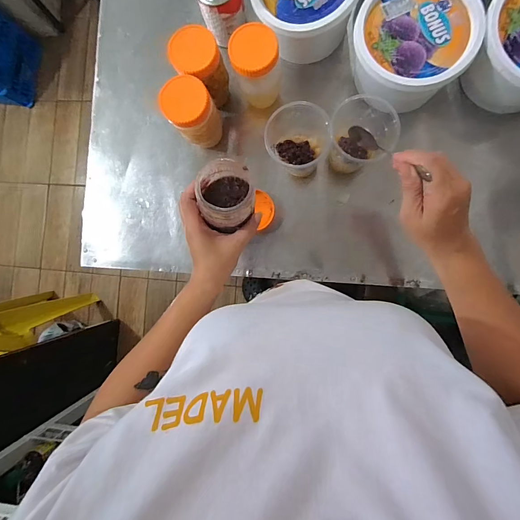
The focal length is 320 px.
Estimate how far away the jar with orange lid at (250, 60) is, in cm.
50.3
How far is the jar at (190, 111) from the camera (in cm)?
50.9
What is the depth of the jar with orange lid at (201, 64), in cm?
51.1
